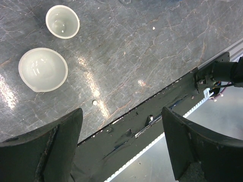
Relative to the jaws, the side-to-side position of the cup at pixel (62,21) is 97 millimetres left.
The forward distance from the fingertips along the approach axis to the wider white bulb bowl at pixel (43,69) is 88 millimetres.
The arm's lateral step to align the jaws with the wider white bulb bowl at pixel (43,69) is 120 millimetres left.
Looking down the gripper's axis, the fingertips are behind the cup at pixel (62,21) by 160 millimetres.
